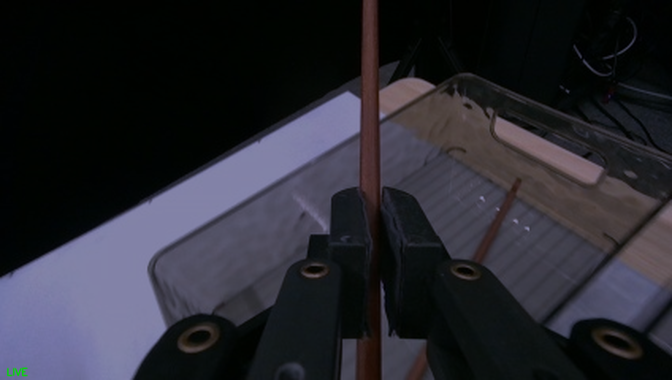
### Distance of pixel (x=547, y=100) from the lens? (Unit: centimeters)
114.1 centimeters

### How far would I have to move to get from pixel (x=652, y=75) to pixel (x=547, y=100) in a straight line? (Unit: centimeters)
50.7 centimeters

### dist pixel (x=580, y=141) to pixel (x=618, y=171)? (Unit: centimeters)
2.8 centimeters

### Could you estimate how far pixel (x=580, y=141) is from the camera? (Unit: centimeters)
21.9 centimeters

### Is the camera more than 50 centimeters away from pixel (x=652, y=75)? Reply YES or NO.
YES

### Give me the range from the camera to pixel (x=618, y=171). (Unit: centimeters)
21.0 centimeters

